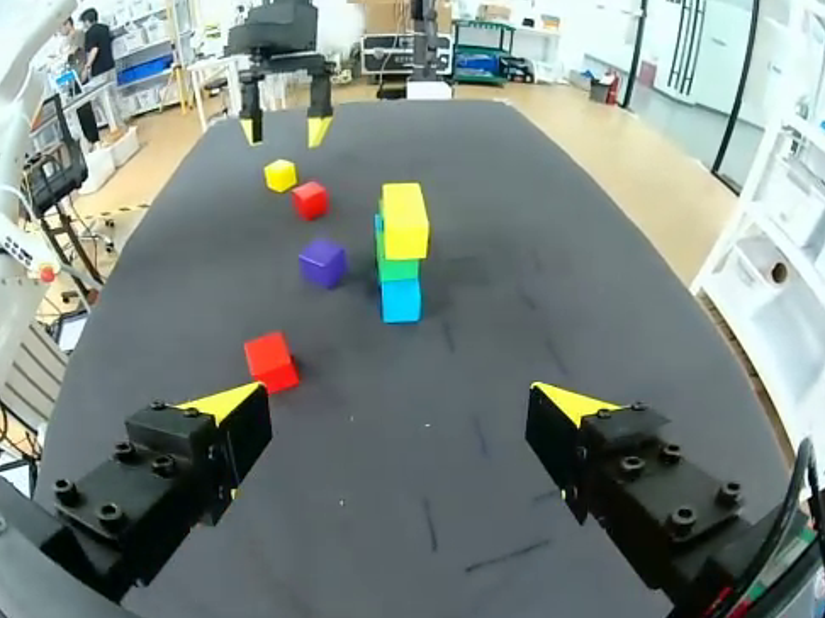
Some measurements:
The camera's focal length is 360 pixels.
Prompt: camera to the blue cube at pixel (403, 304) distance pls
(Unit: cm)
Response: 28.9 centimetres.

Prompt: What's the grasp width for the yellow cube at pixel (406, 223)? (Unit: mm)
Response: 30 millimetres.

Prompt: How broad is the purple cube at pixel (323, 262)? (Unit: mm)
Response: 40 millimetres.

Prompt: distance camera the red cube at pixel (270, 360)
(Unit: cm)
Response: 23.0 centimetres.

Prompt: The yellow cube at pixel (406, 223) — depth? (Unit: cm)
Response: 25.0 centimetres.

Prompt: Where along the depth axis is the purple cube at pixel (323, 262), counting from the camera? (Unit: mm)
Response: 306 millimetres.

